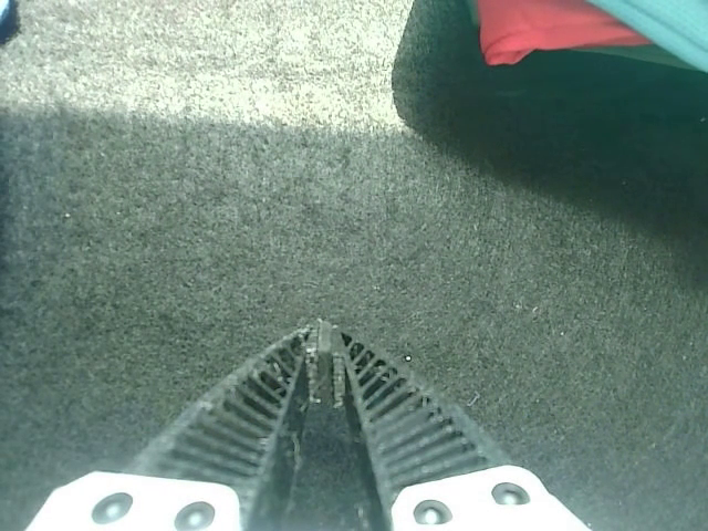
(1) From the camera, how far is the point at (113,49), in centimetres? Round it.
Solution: Approximately 15 cm.
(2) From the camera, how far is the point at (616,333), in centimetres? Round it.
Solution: Approximately 16 cm.
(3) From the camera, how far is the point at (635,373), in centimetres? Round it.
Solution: Approximately 16 cm.
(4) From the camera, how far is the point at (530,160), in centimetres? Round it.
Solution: Approximately 17 cm.
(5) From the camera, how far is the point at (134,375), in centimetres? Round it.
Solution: Approximately 14 cm.
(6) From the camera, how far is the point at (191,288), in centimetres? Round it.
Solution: Approximately 14 cm.
